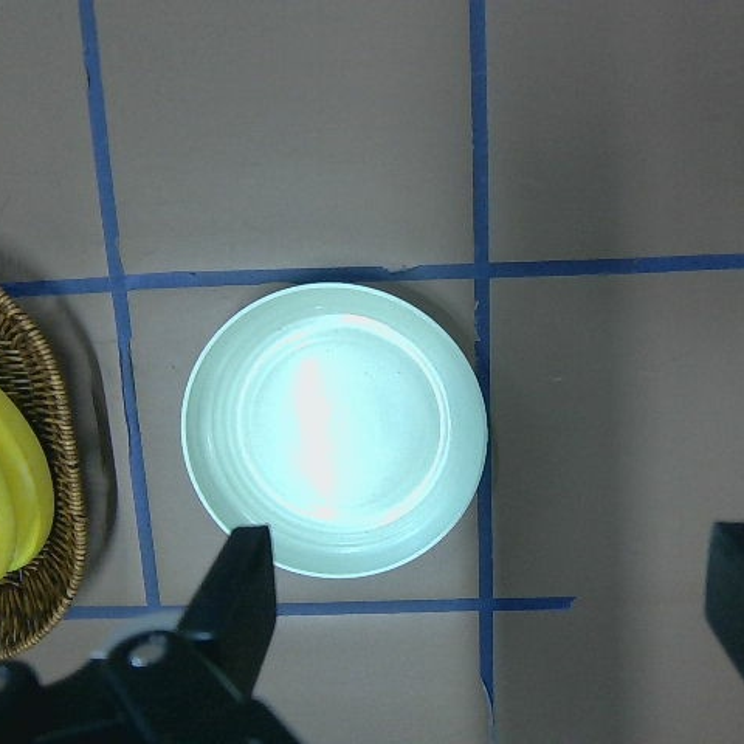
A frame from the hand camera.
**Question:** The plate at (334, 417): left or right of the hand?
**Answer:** left

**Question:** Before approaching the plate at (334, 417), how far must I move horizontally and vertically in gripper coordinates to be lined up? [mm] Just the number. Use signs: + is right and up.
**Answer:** (-88, -61)

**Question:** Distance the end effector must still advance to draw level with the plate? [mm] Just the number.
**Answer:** 319

